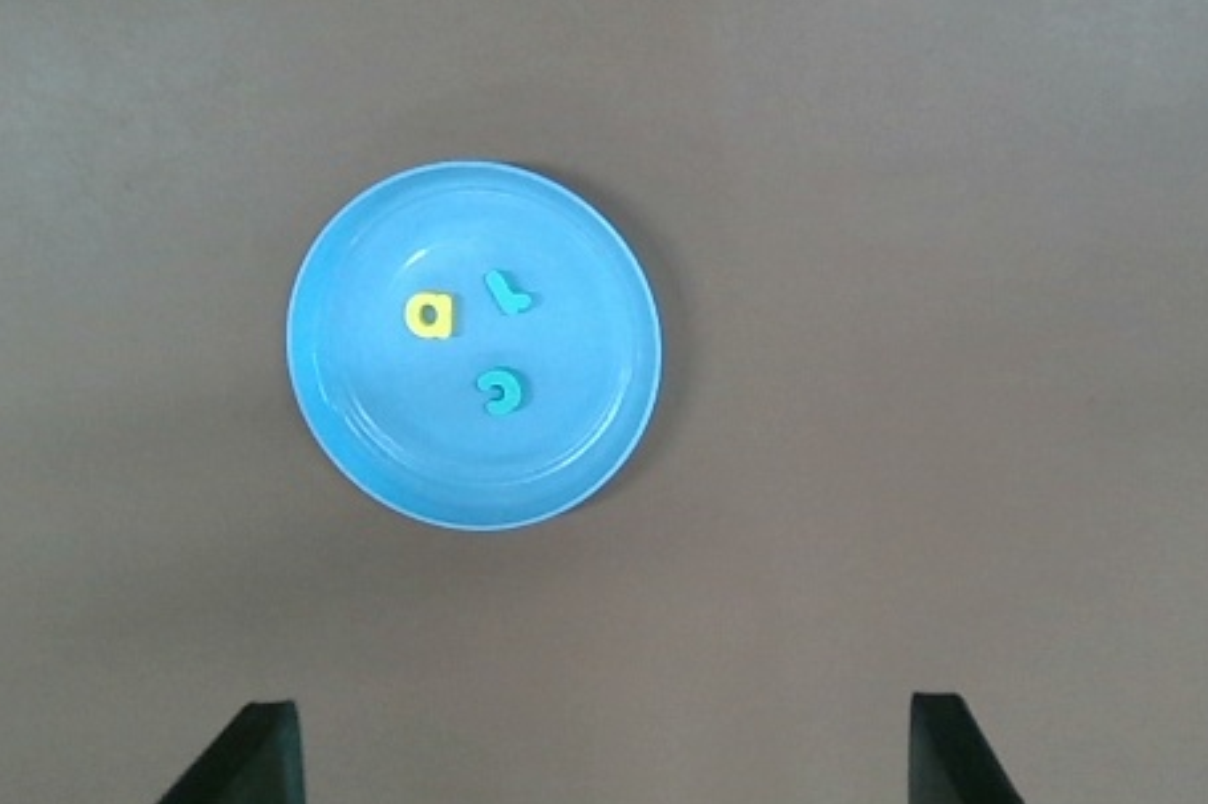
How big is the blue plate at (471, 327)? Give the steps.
Real size ≈ 19.7 cm
Opposite edges: (288, 346), (659, 346)
Size in pixels = 659 − 288 = 371 px
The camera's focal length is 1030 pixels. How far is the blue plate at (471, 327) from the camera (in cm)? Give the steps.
Distance = focal length × real size / size in pixels = 1030 × 19.7 / 371 = 54.7 cm
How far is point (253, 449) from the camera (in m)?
0.582
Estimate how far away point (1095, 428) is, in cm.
56.8
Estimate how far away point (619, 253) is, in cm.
53.6
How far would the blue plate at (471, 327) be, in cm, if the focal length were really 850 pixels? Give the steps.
Distance = focal length × real size / size in pixels = 850 × 19.7 / 371 = 45.1 cm
